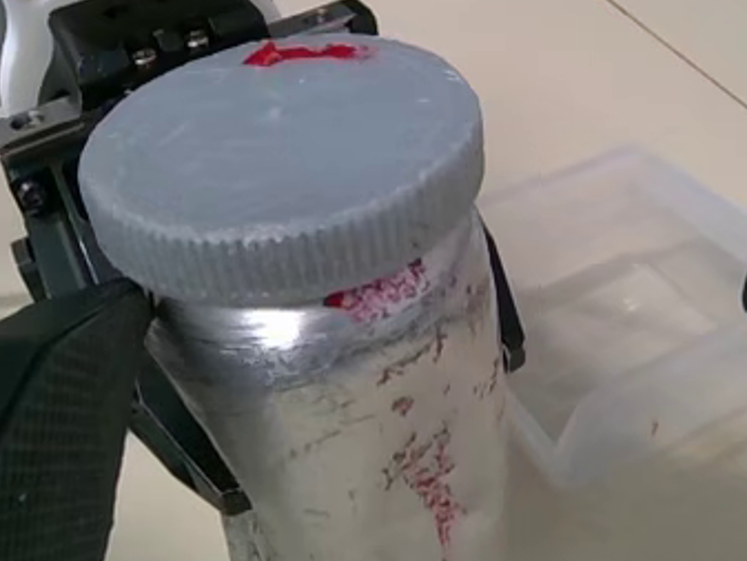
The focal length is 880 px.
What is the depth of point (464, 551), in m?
0.12
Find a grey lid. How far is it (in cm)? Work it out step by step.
Pixel: (273, 174)
Endpoints: (84, 197), (483, 148)
Span in pixels = sqrt((483 - 84)^2 + (197 - 148)^2) = 402 px
Physical span ≈ 4.5 cm
Depth = focal length * physical span / span in pixels = 880 * 4.5 / 402 = 9.9 cm
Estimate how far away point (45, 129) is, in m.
0.15
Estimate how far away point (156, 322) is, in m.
0.10
